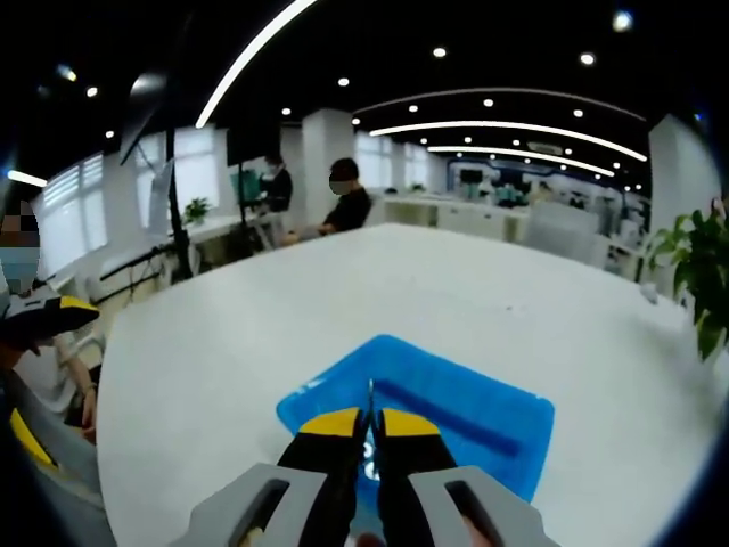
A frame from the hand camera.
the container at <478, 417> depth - 169 mm
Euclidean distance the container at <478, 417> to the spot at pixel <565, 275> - 592 mm
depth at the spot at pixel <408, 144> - 4766 mm
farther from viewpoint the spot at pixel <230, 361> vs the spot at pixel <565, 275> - the spot at pixel <565, 275>
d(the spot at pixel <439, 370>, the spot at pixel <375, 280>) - 317 mm
